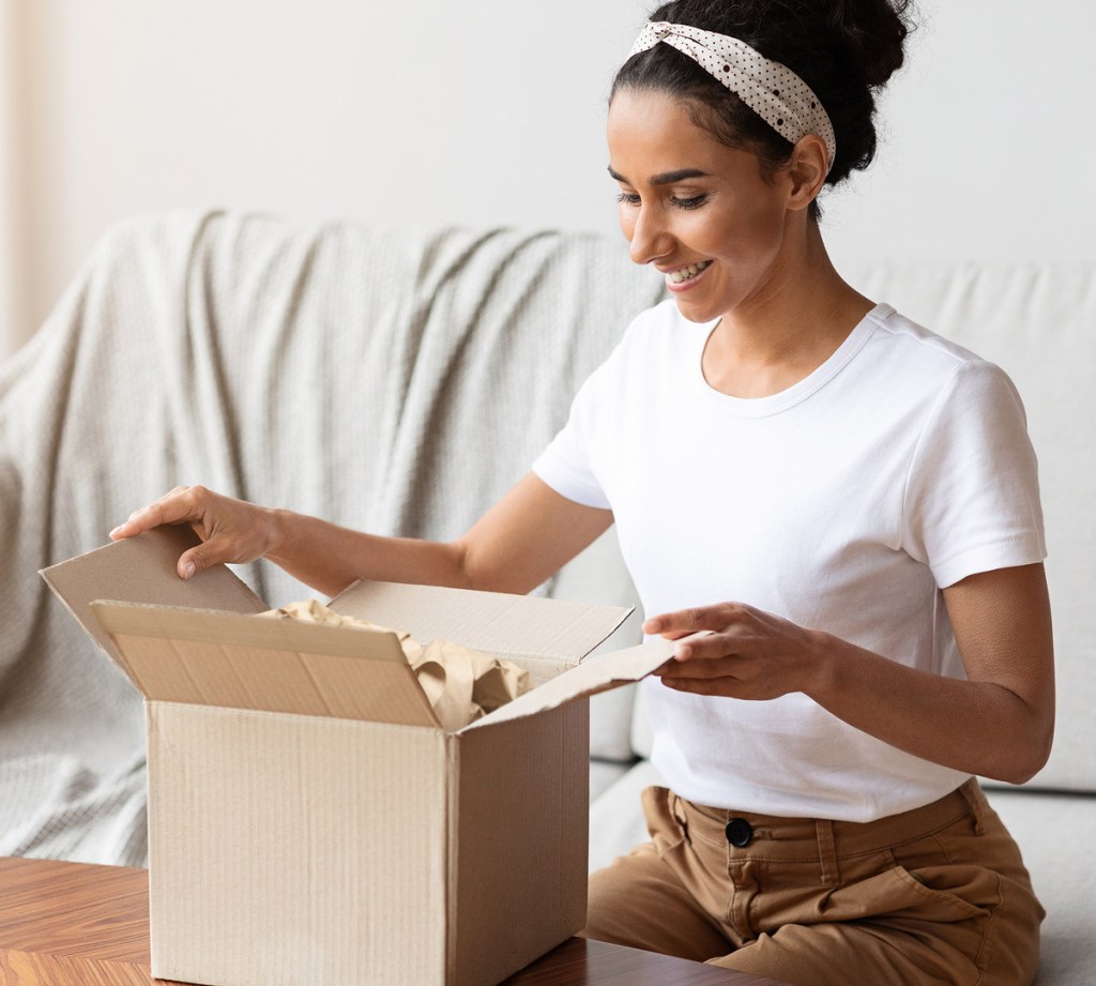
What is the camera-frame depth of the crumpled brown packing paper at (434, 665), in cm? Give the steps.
Opposite edges: (258, 613), (520, 694)
Actual size across the view ≈ 19.9 cm
Size in pixels = sqrt((520 - 258)^2 + (694 - 613)^2) = 274 px
Focal length ≈ 3140 px
Distance = focal length * actual size / size in pixels = 3140 * 19.9 / 274 = 228.1 cm
